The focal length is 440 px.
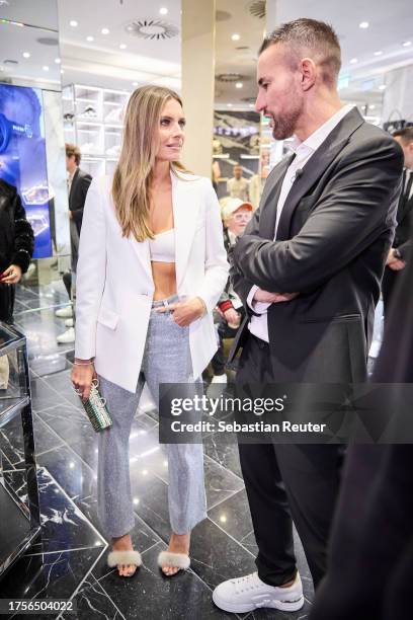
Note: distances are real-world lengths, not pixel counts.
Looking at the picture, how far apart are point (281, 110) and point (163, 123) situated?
1.56 feet

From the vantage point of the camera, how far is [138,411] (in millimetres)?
3178

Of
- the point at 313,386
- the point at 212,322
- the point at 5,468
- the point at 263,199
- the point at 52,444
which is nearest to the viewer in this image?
the point at 313,386

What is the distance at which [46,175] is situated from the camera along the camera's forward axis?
4.27 metres

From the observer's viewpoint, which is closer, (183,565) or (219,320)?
(183,565)

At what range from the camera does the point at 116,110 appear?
11.0m

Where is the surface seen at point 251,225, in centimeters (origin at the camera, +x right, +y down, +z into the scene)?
(16, -29, 152)

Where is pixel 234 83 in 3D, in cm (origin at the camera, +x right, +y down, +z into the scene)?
(23, -189, 364)

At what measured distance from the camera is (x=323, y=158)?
1.19 metres

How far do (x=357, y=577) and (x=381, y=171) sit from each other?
3.30 ft

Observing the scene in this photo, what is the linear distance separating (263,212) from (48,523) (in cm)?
179

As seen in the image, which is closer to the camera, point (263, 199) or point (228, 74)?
point (263, 199)

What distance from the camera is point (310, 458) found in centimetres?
125

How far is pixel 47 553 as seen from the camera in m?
1.91

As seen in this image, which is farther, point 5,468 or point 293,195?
point 5,468

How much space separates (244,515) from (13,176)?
3580 millimetres

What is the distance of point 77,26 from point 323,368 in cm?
770

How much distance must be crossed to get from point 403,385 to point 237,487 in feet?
7.20

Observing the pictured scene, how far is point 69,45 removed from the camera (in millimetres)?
7855

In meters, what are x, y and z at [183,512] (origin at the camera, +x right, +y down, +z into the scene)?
(-0.09, 0.83, 1.79)

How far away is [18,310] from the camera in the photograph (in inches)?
216

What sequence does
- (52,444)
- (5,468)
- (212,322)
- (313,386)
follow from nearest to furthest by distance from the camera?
(313,386)
(212,322)
(5,468)
(52,444)

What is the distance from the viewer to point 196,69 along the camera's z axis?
141 inches
